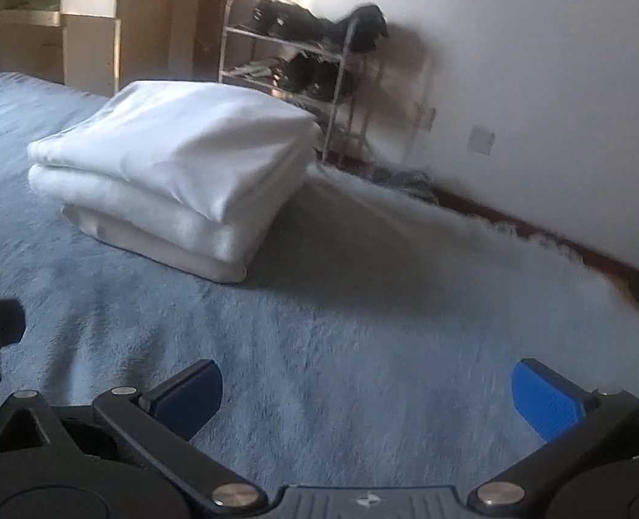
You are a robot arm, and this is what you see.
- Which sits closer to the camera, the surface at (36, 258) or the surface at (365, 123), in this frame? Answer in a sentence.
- In this photo, of the surface at (36, 258) and the surface at (365, 123), the one closer to the camera is the surface at (36, 258).
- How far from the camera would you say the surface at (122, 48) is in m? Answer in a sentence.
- The estimated depth of the surface at (122, 48) from the camera is 1.26 m.
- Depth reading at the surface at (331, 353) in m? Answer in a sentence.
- The camera sees the surface at (331, 353) at a depth of 0.40 m.
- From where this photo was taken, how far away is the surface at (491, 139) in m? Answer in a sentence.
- The surface at (491, 139) lies at roughly 1.46 m from the camera.
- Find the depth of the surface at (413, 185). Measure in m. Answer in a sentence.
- Along the camera's viewing axis, the surface at (413, 185) is 1.51 m out.
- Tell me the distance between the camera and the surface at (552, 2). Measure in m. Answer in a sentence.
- The camera's distance to the surface at (552, 2) comes out to 1.14 m.
